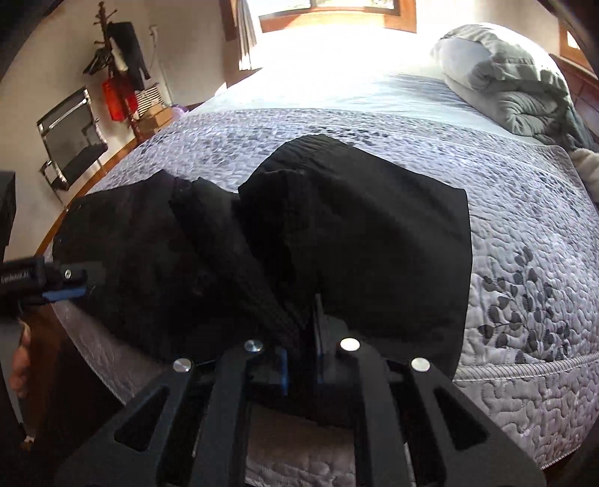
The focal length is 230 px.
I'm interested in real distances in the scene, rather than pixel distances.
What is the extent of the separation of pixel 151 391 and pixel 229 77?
97.91 inches

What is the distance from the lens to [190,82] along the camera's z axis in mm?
1815

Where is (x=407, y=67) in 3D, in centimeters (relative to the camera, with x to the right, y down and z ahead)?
(74.6, -127.8, 112.2)

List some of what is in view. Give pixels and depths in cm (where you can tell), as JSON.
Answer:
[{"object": "pants", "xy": [374, 239], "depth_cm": 14.4}, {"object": "pillow", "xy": [516, 79]}, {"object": "red bag", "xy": [124, 88]}, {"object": "black chair", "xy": [71, 131]}]

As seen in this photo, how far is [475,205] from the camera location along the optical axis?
10.29 inches

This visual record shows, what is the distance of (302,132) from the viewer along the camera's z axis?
478 mm

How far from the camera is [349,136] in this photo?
453mm

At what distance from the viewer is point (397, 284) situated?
0.132 m

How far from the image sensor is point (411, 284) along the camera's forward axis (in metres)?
0.132

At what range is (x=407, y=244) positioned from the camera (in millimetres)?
142

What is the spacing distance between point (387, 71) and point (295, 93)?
2.763ft

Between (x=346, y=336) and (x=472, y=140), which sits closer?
(x=346, y=336)

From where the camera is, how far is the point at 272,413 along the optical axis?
0.153 meters

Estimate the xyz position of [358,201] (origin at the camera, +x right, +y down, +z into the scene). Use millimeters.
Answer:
(38, -32, 151)

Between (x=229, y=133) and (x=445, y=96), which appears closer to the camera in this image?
(x=229, y=133)

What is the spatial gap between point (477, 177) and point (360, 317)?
375 millimetres

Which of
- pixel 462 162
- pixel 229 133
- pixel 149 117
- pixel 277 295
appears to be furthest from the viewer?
pixel 149 117
